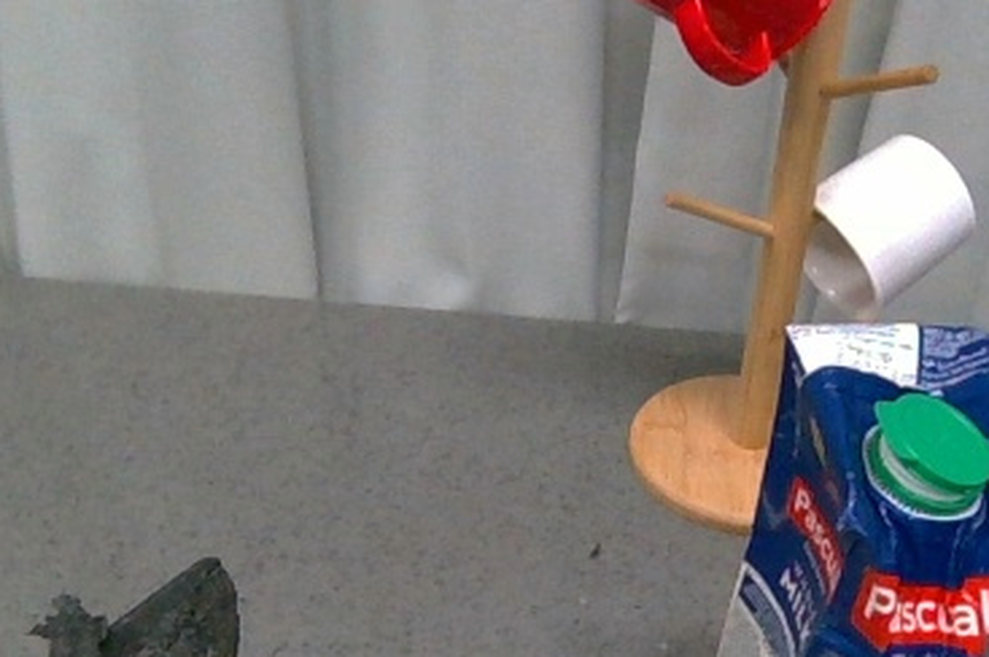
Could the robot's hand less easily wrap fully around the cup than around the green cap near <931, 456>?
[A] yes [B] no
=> A
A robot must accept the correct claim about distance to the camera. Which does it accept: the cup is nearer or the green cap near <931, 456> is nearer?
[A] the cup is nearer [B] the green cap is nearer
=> B
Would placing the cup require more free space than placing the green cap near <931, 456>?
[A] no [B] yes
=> B
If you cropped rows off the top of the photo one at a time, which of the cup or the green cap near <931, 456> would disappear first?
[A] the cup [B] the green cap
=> A
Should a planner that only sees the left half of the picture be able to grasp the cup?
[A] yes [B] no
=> B
